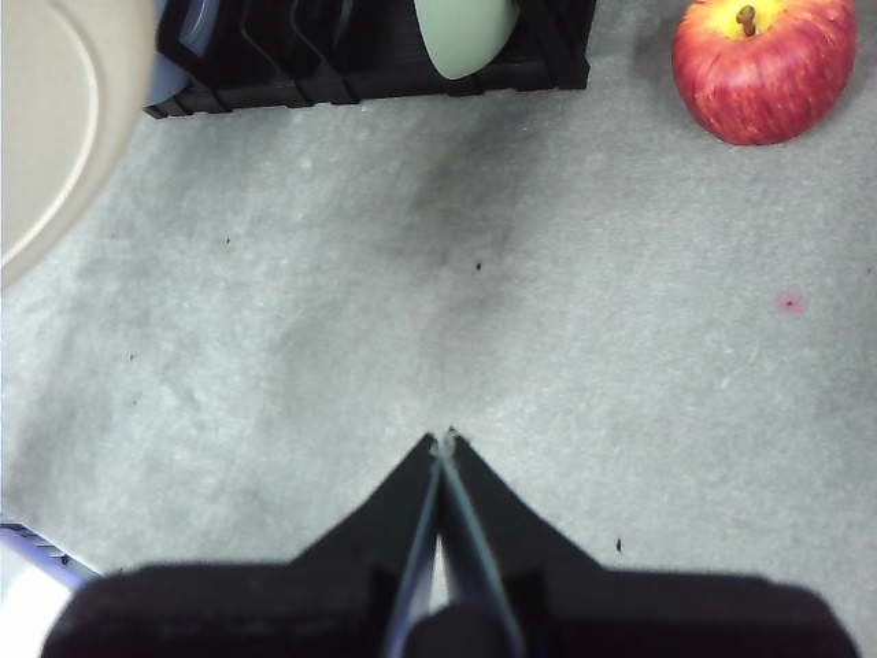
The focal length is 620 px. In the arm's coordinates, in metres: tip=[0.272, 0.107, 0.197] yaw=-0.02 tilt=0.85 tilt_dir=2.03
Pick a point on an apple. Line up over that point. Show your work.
Apple: pixel (762, 67)
Going straight down, the gripper lands at: (632, 509)
Gap right in the picture ≈ 0.082 m
Gap up in the picture ≈ 0.164 m
Picture right, in the arm's axes = (cos(yaw), sin(yaw)) = (cos(-0.02), sin(-0.02)) = (1.000, -0.020)
Picture up, in the arm's axes = (-sin(yaw), cos(yaw)) = (0.020, 1.000)
Move = gap right * picture right + gap up * picture up = 0.082 * (1.000, -0.020) + 0.164 * (0.020, 1.000) = (0.085, 0.162) m
Target = tip + move = (0.272, 0.107) + (0.085, 0.162) = (0.357, 0.269) m
Length of the move = sqrt(0.085^2 + 0.162^2) = 0.183 m
Lined up to begin with (within 0.02 m)? 0.183 >= 0.02, so no
